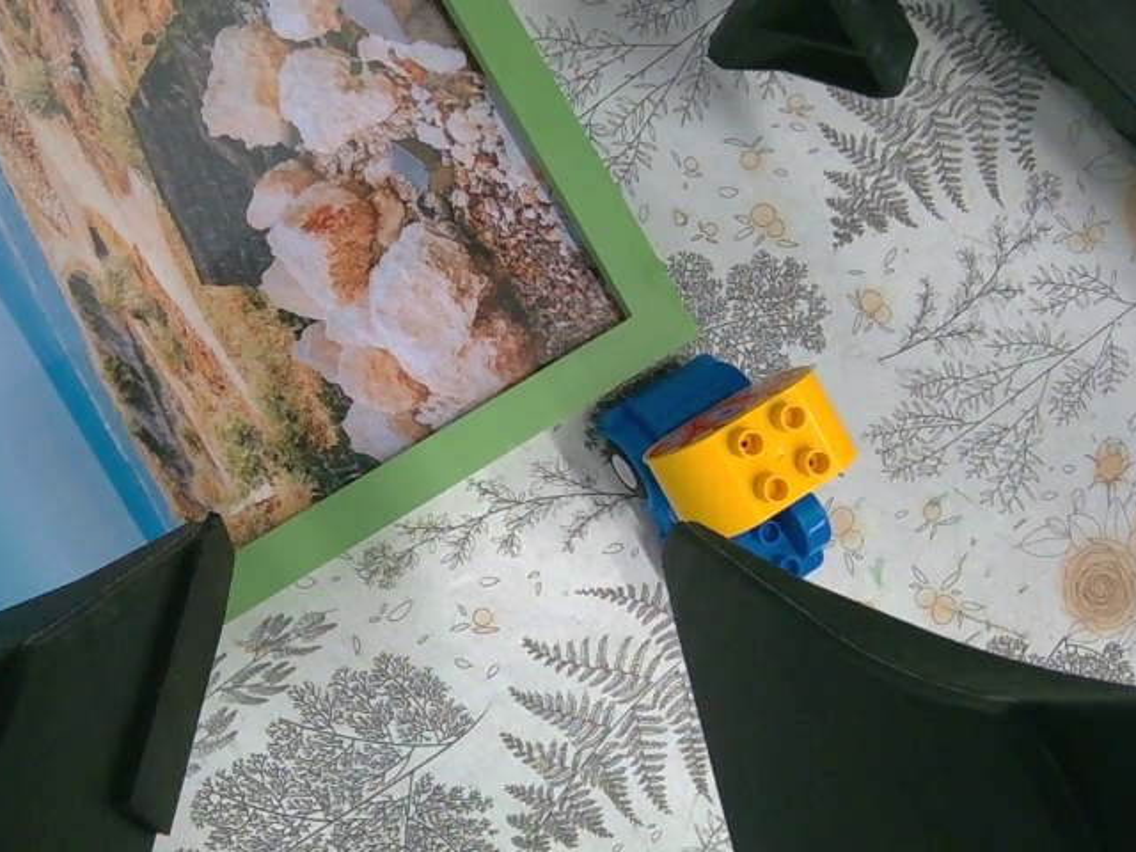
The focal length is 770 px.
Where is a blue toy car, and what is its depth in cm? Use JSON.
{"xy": [785, 540], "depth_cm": 29.0}
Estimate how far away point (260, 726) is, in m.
0.286
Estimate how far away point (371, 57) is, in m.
0.291
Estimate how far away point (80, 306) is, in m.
0.275
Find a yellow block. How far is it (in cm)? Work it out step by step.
Pixel: (765, 448)
Opposite edges: (671, 504), (833, 407)
Span in pixels = sqrt((833 - 671)^2 + (504 - 407)^2) = 189 px
True span ≈ 6.3 cm
Distance from the camera = focal length * true span / span in pixels = 770 * 6.3 / 189 = 25.7 cm
